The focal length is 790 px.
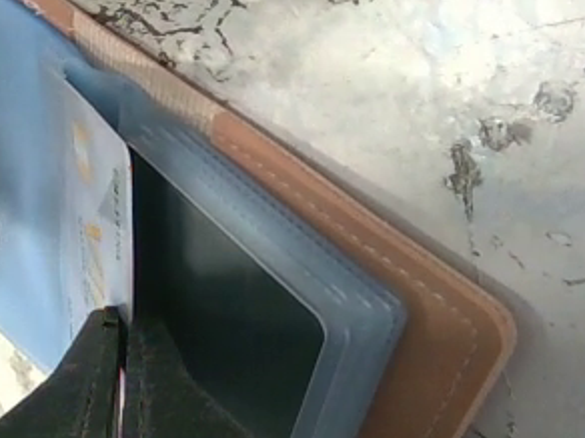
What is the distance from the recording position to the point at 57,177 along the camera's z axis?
17.0cm

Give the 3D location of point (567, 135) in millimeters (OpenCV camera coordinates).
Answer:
(31, -10, 97)

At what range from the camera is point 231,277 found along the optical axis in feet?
0.439

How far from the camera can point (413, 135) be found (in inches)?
4.36

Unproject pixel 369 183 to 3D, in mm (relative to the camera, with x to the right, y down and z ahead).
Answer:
(11, -5, 119)

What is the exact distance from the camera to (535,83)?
0.318 ft

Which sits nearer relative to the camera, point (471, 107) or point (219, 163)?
point (471, 107)

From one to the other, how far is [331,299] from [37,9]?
0.092m

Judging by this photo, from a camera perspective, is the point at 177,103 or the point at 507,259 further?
the point at 177,103

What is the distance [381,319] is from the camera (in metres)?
0.116

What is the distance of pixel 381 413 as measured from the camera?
127mm

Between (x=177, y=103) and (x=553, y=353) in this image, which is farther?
(x=177, y=103)

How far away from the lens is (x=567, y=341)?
10.6 centimetres

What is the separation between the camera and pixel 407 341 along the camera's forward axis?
0.393 feet

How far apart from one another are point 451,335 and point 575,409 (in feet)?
0.059

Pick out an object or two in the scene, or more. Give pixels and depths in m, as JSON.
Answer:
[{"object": "dark card", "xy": [219, 303], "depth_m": 0.138}]

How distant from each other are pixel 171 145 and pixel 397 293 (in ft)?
0.156

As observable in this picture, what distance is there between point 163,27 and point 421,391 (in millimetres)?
75
